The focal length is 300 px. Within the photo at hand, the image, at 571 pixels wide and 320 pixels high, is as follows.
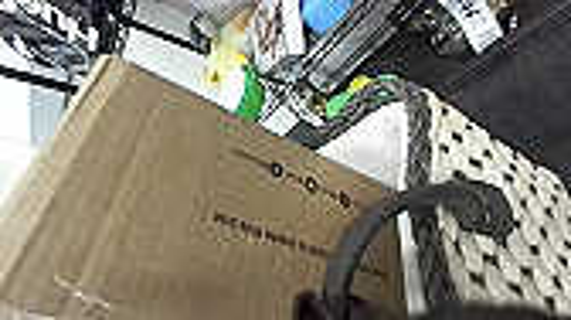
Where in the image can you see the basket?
(531, 205)

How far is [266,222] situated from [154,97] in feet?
0.32

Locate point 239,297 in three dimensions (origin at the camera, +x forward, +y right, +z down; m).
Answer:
(0.149, -0.019, 0.068)

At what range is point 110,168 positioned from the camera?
146mm

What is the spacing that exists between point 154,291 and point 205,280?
23 millimetres

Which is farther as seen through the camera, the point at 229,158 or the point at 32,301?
the point at 229,158

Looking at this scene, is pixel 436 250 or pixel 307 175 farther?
pixel 307 175

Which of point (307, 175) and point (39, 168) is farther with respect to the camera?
point (307, 175)

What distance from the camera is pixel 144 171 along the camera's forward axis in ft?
0.50

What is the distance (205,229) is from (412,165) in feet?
0.38

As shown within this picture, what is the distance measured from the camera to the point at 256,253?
0.528ft

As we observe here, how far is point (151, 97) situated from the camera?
0.17m

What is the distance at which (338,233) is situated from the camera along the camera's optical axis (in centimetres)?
19.2

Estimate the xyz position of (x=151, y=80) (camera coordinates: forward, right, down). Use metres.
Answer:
(0.176, -0.075, -0.049)

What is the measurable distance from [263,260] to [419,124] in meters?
0.12

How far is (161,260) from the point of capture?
0.459ft

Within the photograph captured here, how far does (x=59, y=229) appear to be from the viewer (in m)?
0.13

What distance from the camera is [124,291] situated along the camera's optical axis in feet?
0.42
